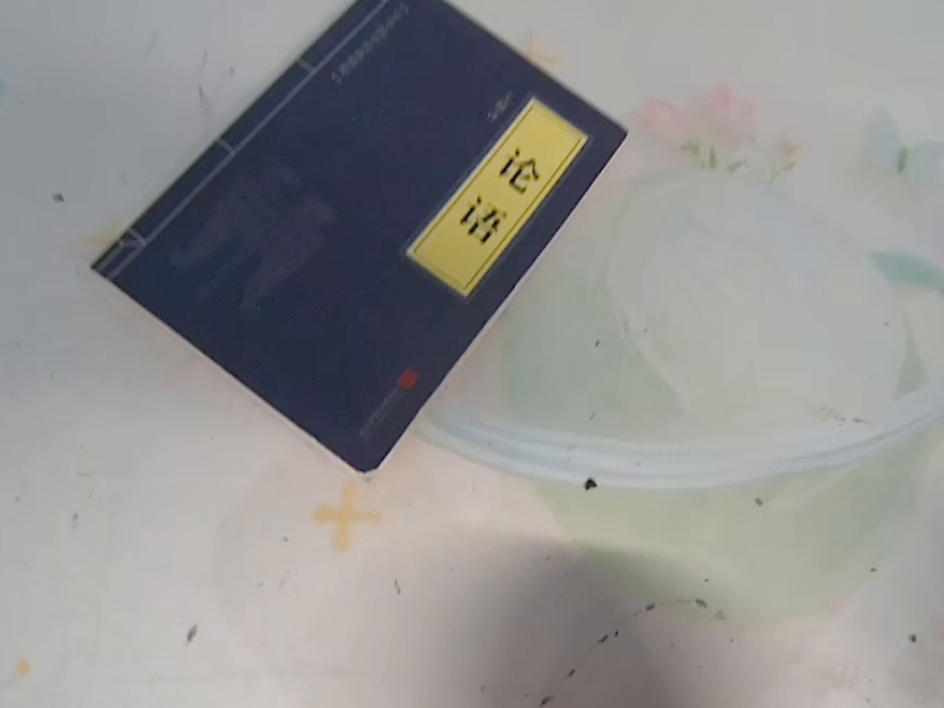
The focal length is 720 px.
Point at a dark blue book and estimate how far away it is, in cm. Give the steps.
Pixel: (341, 241)
Endpoints: (230, 373), (490, 33)
Span in the image = √((490 - 230)² + (373 - 33)²) = 428 px
Real span ≈ 18.1 cm
Depth = focal length × real span / span in the image = 720 × 18.1 / 428 = 30.4 cm
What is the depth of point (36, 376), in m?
0.26
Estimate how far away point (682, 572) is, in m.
0.28
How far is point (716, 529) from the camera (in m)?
0.29
